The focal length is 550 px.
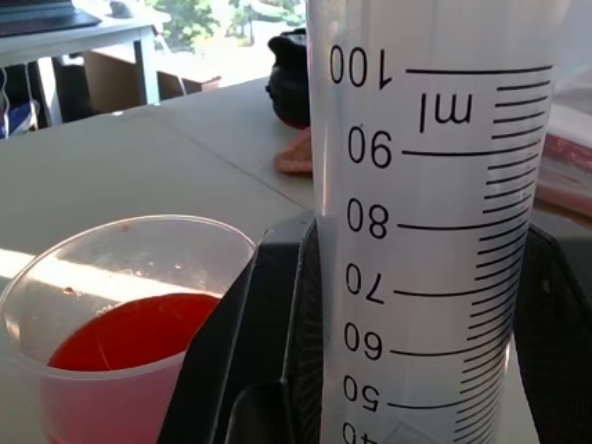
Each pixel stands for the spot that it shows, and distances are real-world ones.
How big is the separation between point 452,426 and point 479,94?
2.05 inches

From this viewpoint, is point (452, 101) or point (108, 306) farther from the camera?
point (108, 306)

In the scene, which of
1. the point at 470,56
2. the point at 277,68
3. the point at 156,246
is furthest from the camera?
the point at 277,68

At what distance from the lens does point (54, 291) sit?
0.729 ft

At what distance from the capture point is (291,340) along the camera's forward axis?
0.064 meters

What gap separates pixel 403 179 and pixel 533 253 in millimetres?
25

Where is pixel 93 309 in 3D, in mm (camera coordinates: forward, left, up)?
(238, 85, -36)

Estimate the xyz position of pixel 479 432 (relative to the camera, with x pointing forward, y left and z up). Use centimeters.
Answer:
(8.8, -3.0, -3.4)

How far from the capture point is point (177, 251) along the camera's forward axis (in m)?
0.238

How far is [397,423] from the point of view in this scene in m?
0.085

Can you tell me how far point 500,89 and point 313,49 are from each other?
0.025 m

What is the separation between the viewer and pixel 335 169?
0.245 feet

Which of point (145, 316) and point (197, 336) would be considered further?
point (145, 316)

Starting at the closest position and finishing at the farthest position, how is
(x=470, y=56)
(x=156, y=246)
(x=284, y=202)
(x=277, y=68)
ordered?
(x=470, y=56)
(x=156, y=246)
(x=284, y=202)
(x=277, y=68)

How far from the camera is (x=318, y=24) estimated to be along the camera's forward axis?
0.228 ft

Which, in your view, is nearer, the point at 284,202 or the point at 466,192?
the point at 466,192

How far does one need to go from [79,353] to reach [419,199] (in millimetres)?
196

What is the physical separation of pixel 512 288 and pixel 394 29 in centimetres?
4.2

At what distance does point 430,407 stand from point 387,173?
3.8cm

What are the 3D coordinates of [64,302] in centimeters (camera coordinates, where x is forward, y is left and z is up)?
(22.6, 9.2, -3.2)

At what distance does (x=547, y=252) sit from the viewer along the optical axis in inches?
2.90

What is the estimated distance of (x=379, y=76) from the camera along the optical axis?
65 millimetres

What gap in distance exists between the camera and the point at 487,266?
74mm
